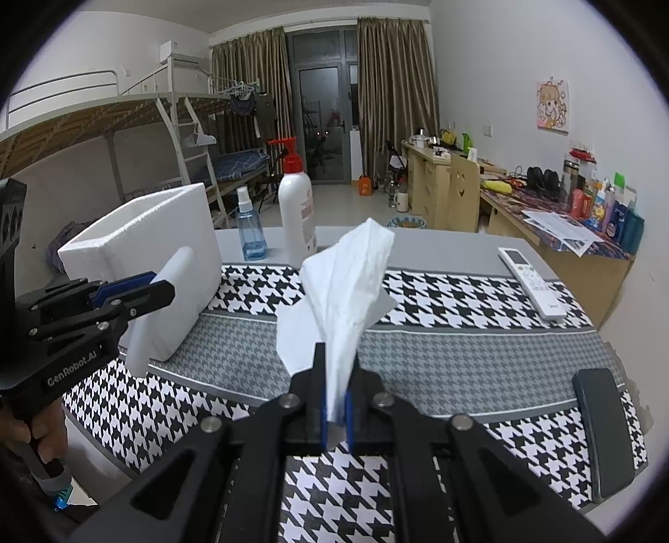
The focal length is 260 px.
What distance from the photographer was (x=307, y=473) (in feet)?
0.513

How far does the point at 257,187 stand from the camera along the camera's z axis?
3.263 metres

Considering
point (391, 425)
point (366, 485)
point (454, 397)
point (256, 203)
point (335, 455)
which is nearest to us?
point (391, 425)

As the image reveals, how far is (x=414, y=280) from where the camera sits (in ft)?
1.163

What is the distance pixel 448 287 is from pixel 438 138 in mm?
2768

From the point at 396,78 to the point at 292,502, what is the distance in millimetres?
3946

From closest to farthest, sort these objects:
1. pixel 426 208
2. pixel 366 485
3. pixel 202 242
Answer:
pixel 366 485 → pixel 202 242 → pixel 426 208

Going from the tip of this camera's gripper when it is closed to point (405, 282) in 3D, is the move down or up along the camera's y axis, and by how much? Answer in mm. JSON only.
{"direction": "up", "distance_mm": 39}

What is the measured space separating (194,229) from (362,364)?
26.0 centimetres

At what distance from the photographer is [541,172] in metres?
0.808

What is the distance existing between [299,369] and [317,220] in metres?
2.515

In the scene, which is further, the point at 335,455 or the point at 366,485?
the point at 335,455

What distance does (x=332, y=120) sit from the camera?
3.225 meters

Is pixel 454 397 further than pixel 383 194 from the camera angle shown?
No

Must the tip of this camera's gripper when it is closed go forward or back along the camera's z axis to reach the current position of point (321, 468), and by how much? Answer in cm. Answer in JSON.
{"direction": "forward", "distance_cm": 3.0}

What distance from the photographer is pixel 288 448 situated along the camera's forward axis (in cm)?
6.2

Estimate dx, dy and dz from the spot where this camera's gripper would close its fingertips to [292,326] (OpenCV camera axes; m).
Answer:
(-0.026, -0.012, 0.020)

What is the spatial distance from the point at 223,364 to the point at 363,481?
183mm

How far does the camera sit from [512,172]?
1314mm

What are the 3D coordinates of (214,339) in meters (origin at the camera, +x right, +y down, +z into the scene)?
(-0.144, 0.066, 0.280)

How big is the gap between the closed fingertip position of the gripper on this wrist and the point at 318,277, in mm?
42

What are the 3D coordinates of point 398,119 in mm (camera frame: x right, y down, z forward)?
(881, -2281, 2922)

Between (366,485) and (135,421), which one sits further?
(135,421)

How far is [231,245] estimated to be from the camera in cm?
49.2

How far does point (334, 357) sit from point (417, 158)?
249.3 centimetres

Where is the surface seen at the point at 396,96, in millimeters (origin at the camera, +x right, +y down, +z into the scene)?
(837, -2562, 2729)

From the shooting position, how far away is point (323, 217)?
2602 mm
